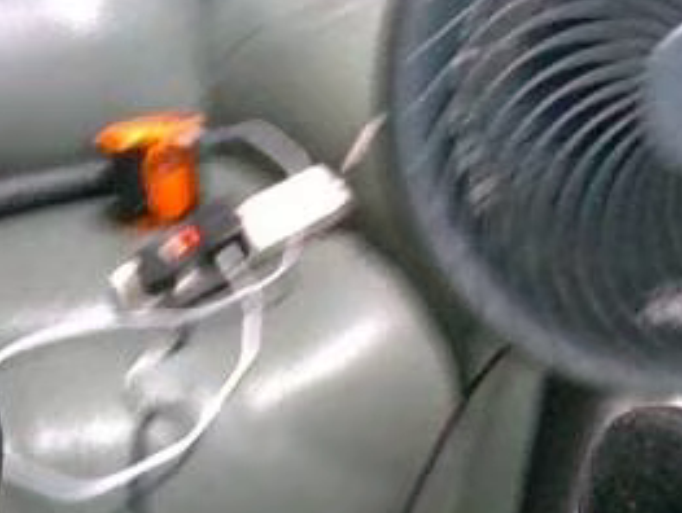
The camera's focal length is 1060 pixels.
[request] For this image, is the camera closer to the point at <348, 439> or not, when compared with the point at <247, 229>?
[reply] Yes
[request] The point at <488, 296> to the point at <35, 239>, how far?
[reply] 0.570 meters
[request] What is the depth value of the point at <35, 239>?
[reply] 0.916 meters
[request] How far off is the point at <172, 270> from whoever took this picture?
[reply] 0.820 meters
